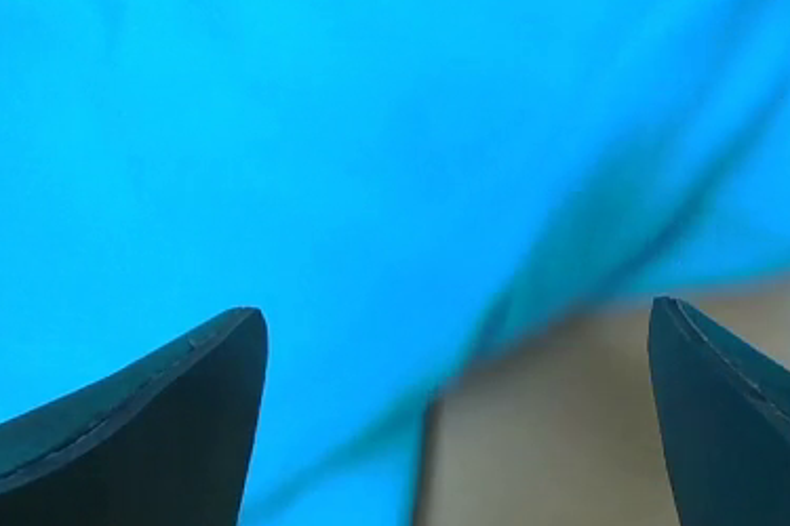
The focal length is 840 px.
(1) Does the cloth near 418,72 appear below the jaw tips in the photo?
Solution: no
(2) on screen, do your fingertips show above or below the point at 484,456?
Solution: above
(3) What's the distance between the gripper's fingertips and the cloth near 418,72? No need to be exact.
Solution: 16 cm
